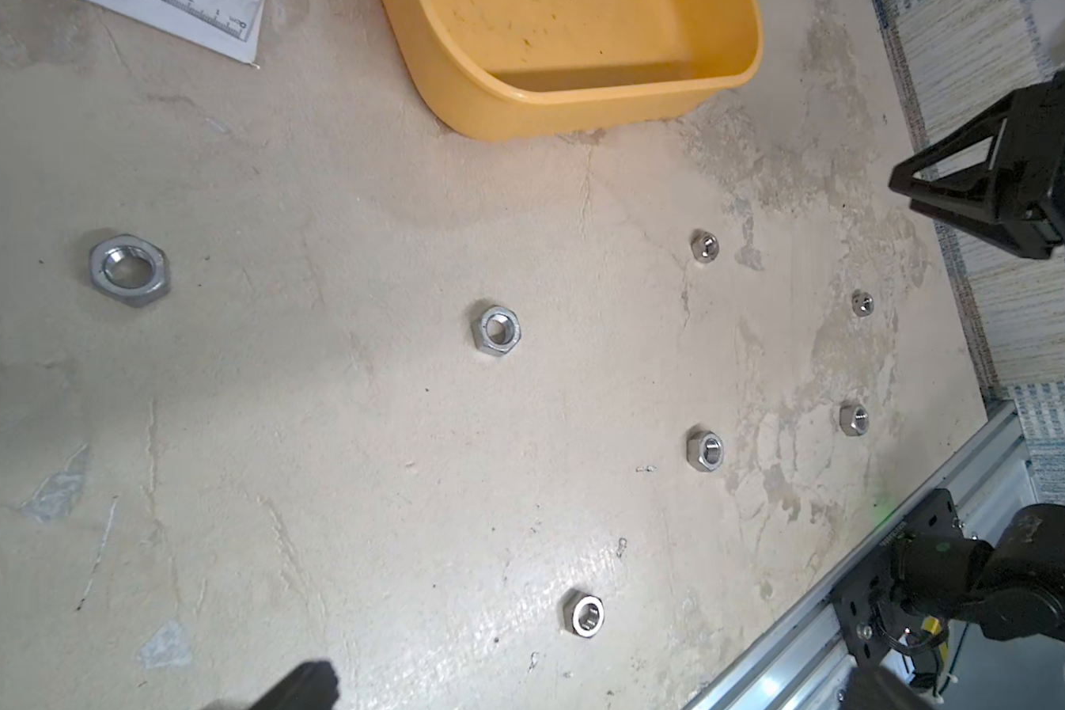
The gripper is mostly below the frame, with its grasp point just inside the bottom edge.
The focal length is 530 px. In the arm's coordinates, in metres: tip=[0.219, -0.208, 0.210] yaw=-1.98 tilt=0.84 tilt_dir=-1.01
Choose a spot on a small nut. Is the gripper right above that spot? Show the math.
Small nut: pixel (703, 449)
Going straight down, the gripper lands at: (385, 570)
Offset right in the image ≈ 0.196 m
Offset up in the image ≈ 0.061 m
Image right, in the arm's axes = (cos(yaw), sin(yaw)) = (cos(-1.98), sin(-1.98)) = (-0.398, -0.917)
Image up, in the arm's axes = (-sin(yaw), cos(yaw)) = (0.917, -0.398)
Move = offset right · image right + offset up · image up = 0.196 · (-0.398, -0.917) + 0.061 · (0.917, -0.398) = (-0.022, -0.204) m
New position = tip + move = (0.219, -0.208) + (-0.022, -0.204) = (0.197, -0.412) m
Distance to move = √((-0.022)² + (-0.204)²) = 0.205 m
Lined up (within 0.02 m)? 0.205 ≥ 0.02, so no
